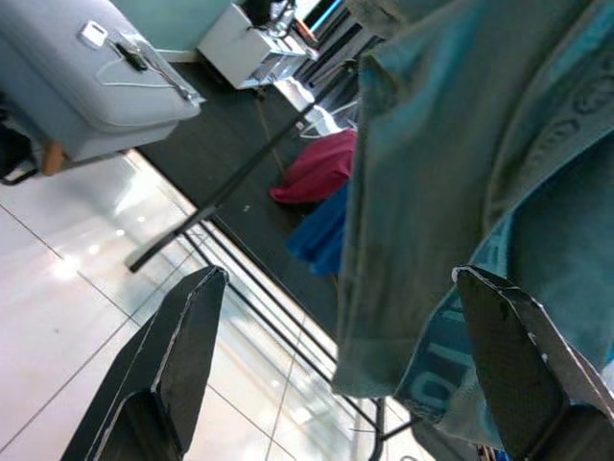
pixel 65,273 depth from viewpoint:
941 millimeters
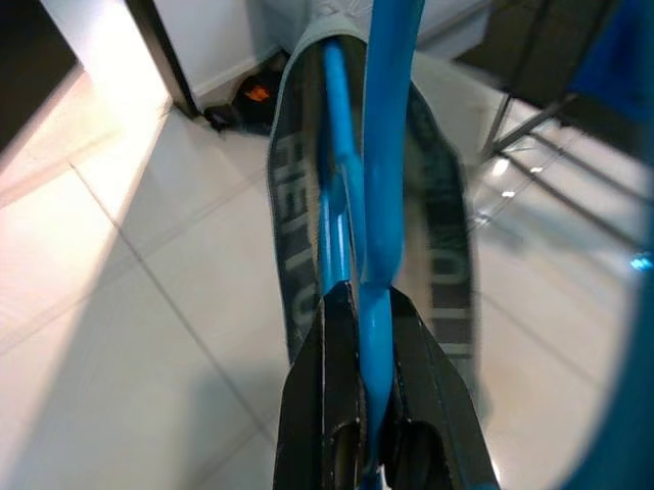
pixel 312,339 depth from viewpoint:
80 millimeters
